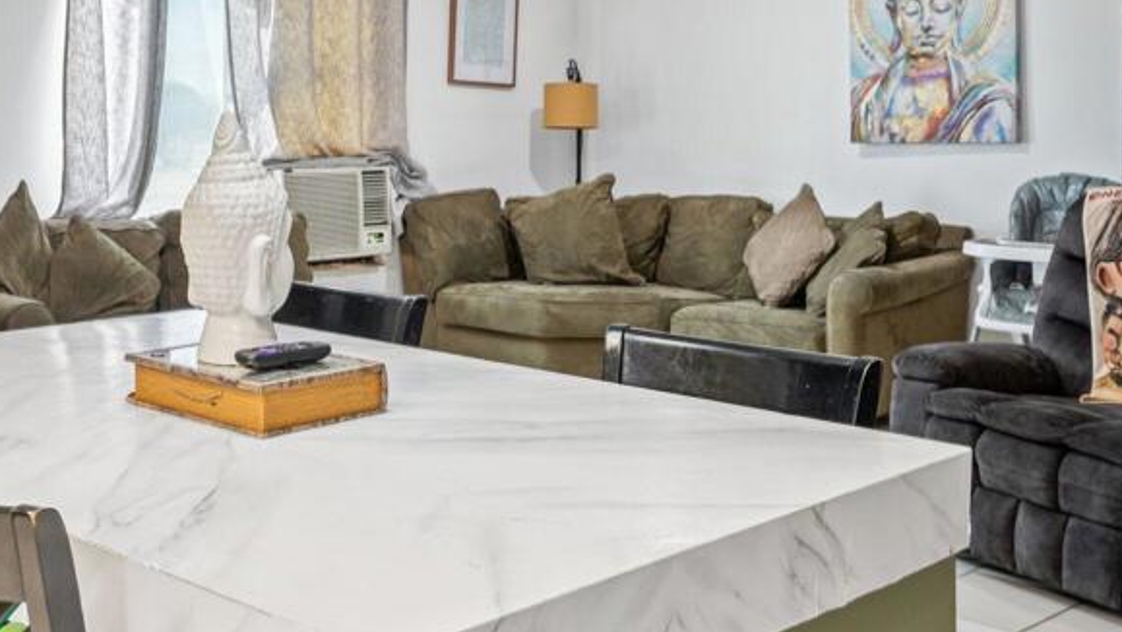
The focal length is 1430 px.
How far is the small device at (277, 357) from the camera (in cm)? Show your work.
Endpoints: (235, 363), (331, 350)
Real size ≈ 13.3 cm
Size in pixels = √((331 - 235)² + (363 - 350)²) = 97 px
Distance from the camera = focal length · real size / size in pixels = 1430 · 13.3 / 97 = 196.1 cm
